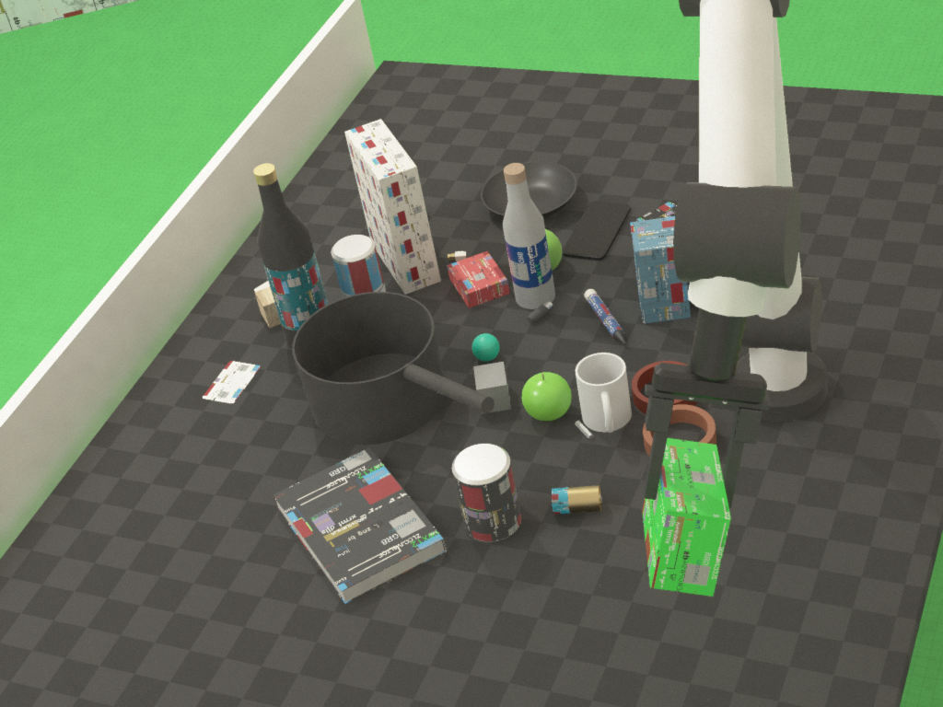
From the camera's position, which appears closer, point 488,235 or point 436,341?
point 436,341

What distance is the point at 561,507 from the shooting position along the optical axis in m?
2.15

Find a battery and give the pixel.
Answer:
(576, 499)

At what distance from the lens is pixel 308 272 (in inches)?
96.12

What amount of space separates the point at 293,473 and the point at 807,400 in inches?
27.57

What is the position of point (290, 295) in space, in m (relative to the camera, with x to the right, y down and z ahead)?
(-0.263, -0.085, 2.451)

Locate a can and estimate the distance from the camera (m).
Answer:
(486, 492), 2.095 m

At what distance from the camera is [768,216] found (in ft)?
5.15

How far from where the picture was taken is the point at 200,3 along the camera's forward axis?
4.99 meters

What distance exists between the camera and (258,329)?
8.463 feet

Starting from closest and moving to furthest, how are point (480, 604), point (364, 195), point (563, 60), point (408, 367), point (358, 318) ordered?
point (480, 604), point (408, 367), point (358, 318), point (364, 195), point (563, 60)

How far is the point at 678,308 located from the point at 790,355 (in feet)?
0.87

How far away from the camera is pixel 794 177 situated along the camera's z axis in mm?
2665

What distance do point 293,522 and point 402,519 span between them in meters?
0.15

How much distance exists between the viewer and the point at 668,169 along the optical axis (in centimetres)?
273.6

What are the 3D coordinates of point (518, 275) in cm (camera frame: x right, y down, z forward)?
(6.8, -11.4, 247.9)

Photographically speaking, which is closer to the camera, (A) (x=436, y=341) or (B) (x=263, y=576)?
(B) (x=263, y=576)

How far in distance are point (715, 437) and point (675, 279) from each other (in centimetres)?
28.0

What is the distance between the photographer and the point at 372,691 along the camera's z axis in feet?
6.55
